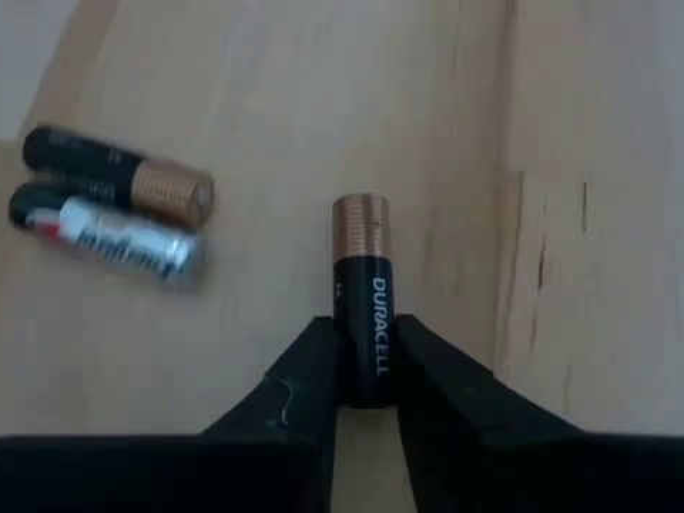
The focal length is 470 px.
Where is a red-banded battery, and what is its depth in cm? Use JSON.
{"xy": [131, 241], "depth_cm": 10.9}
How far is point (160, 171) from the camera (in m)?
0.115
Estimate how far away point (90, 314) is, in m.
0.116
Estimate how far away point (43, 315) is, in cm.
11.7
